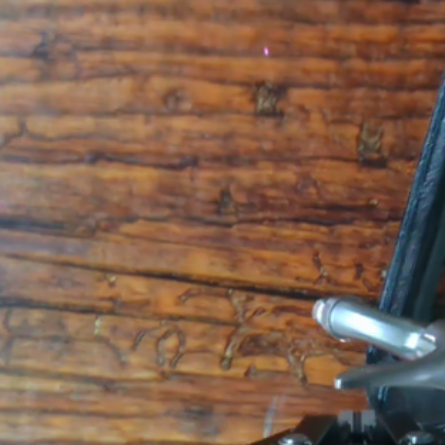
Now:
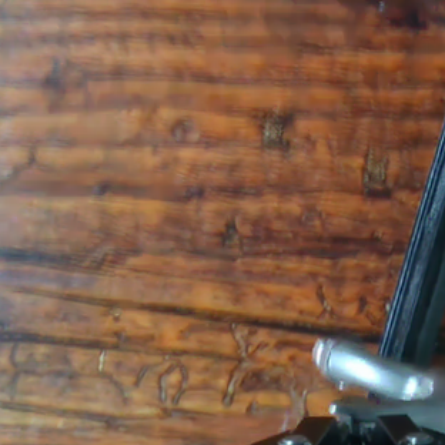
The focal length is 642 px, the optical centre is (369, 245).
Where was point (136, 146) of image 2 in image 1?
[128, 115]
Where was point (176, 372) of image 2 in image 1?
[173, 337]
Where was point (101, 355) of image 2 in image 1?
[97, 320]
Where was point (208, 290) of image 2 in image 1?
[204, 256]
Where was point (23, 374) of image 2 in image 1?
[18, 338]
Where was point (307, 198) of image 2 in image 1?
[302, 167]
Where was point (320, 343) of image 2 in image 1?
[320, 301]
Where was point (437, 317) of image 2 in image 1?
[433, 281]
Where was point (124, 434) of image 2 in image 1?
[122, 397]
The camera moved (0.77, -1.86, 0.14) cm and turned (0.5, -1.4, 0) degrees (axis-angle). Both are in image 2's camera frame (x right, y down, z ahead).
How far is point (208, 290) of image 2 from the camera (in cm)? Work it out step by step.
Same point in image 1: (204, 256)
Lens distortion: small
Corrected for the turn = (204, 256) rotated by (-0.5, 1.4, 0) degrees = (221, 262)
Disparity in y = 262 - 290 = -28 px
Pixels from centre = 262 - 245 = 17 px
Depth = (focal length * move down - pixels from centre * move ahead) / disparity = (642 * (-1.86) - 17 * 0.14) / (-28) = (-1194.12 - 2.38) / (-28) = -1196.5 / (-28) = 42.7 cm
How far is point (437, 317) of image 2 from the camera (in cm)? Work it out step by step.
Same point in image 1: (433, 281)
Lens distortion: small
Corrected for the turn = (433, 281) rotated by (-0.5, 1.4, 0) degrees = (449, 287)
Disparity in y = 287 - 317 = -30 px
Pixels from centre = 287 - 245 = 42 px
Depth = (focal length * move down - pixels from centre * move ahead) / disparity = (642 * (-1.86) - 42 * 0.14) / (-30) = (-1194.12 - 5.88) / (-30) = -1200 / (-30) = 40.0 cm
